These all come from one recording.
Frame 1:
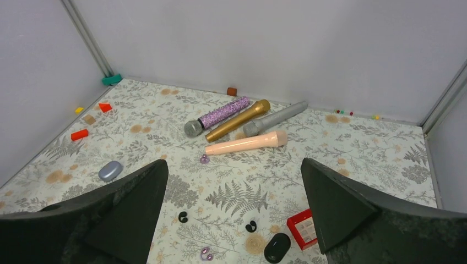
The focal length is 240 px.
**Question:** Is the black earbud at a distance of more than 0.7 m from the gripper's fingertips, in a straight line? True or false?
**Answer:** false

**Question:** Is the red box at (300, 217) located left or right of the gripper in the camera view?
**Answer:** right

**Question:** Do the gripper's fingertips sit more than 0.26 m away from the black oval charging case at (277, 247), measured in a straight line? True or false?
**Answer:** true

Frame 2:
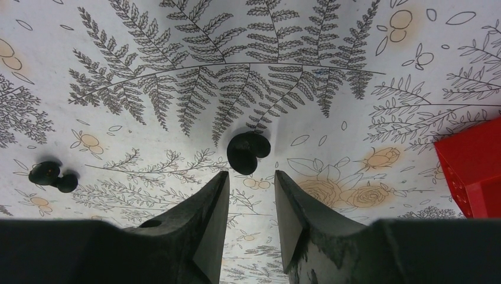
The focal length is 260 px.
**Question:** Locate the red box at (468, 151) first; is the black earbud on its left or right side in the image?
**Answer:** left

